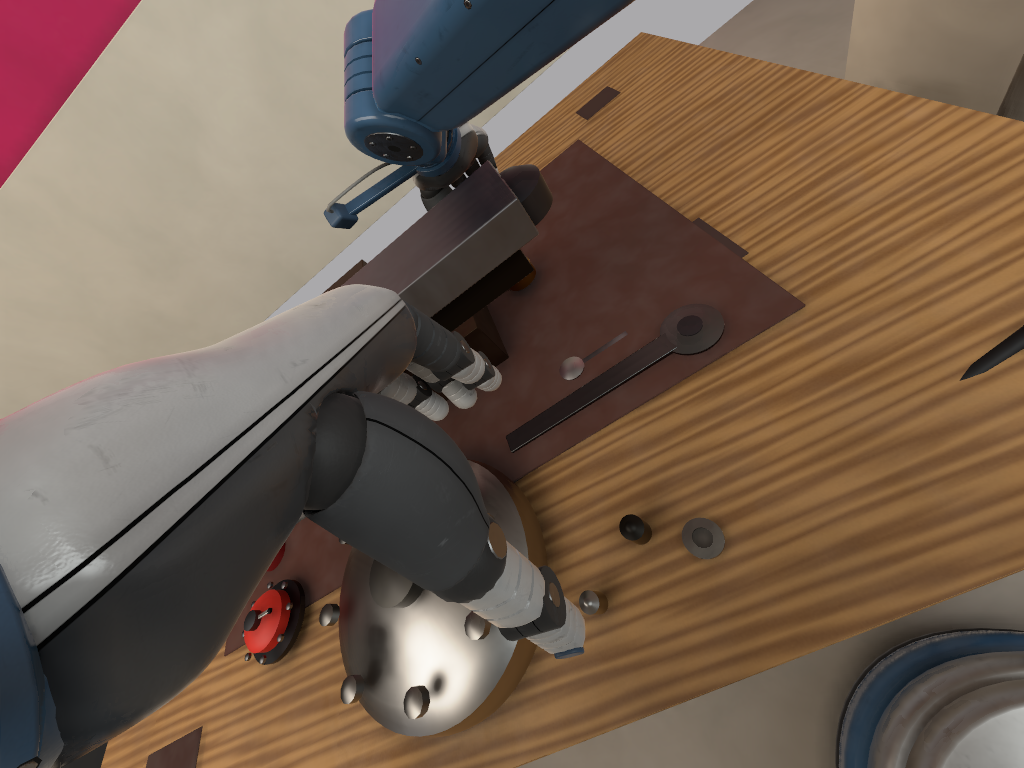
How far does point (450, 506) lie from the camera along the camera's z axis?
0.365 feet

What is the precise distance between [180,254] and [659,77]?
49.75 inches

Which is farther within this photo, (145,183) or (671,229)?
(145,183)

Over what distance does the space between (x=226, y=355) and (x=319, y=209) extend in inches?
47.49

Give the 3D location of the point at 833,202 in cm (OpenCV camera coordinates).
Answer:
(37.1, -20.9, 43.7)

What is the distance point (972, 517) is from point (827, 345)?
0.555 ft

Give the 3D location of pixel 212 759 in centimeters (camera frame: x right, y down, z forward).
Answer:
(-42.7, 53.6, 54.1)

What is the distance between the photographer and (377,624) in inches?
16.84

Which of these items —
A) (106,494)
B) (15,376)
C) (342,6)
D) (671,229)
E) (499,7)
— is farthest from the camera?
(15,376)

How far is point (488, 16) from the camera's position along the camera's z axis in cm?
19.2

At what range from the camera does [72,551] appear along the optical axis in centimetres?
5.3

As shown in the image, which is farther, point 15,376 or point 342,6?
point 15,376

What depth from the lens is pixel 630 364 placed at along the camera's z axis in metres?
0.468

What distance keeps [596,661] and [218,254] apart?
1324 millimetres

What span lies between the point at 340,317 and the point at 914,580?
417 mm

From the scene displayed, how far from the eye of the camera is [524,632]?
156 mm

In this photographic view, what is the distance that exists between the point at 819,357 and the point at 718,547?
0.212m

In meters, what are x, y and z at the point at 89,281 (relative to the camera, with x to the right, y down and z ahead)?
(-1.148, -0.279, 1.030)

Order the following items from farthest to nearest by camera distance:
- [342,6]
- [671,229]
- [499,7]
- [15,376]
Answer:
1. [15,376]
2. [342,6]
3. [671,229]
4. [499,7]

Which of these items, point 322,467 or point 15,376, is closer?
point 322,467

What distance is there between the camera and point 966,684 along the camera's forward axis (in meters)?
0.569

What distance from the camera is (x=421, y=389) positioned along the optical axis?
0.270 m

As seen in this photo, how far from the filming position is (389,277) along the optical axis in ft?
1.159
